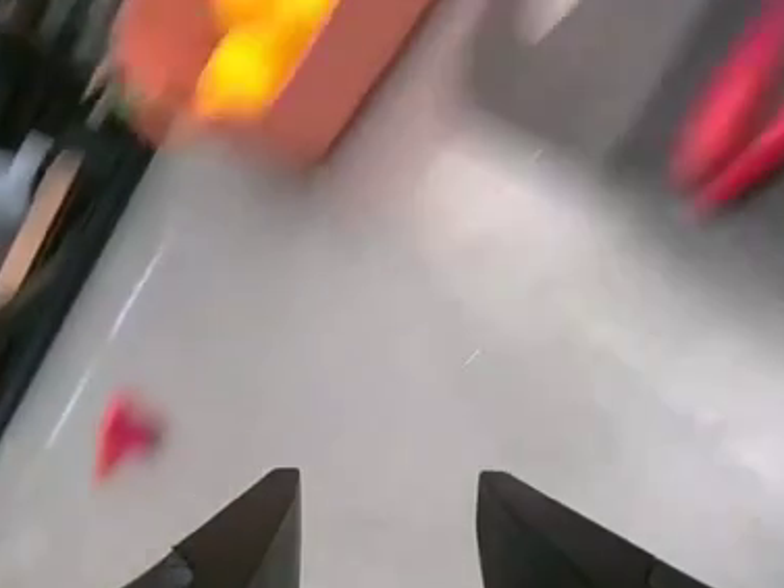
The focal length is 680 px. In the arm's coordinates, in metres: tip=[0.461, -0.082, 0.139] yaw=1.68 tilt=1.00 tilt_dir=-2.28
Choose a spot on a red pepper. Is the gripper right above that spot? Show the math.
Red pepper: pixel (718, 131)
Where the gripper would land: (706, 535)
Error right in the picture: about 0.027 m
Error up in the picture: about 0.119 m
Picture right, in the arm's axes = (cos(yaw), sin(yaw)) = (cos(1.68), sin(1.68)) = (-0.109, 0.994)
Picture up, in the arm's axes = (-sin(yaw), cos(yaw)) = (-0.994, -0.109)
Move = error right * picture right + error up * picture up = 0.027 * (-0.109, 0.994) + 0.119 * (-0.994, -0.109) = (-0.121, 0.014) m
Target = tip + move = (0.461, -0.082) + (-0.121, 0.014) = (0.340, -0.068) m
Length of the move = sqrt((-0.121)^2 + 0.014^2) = 0.122 m
Lined up (within 0.02 m)? 0.122 >= 0.02, so no
